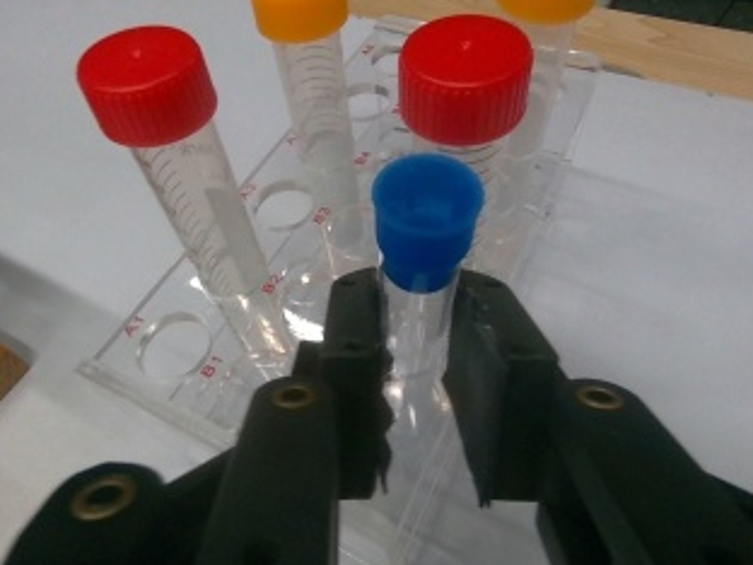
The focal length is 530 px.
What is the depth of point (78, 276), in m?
0.228
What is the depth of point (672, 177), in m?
0.231
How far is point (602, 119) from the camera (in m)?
0.257
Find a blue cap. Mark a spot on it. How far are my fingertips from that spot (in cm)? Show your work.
Where the fingertips would meet: pixel (405, 317), depth ≈ 11.2 cm
Blue cap: pixel (425, 189), depth ≈ 6.6 cm
Forward = object depth - fingertip depth = 6.6 - 11.2 = -4.6 cm
Right of the fingertips ≈ -0.1 cm
Down from the fingertips ≈ -1.9 cm
Distance = √(forward² + right² + down²) = √((-4.6)² + (-0.1)² + (-1.9)²) = 5.0 cm
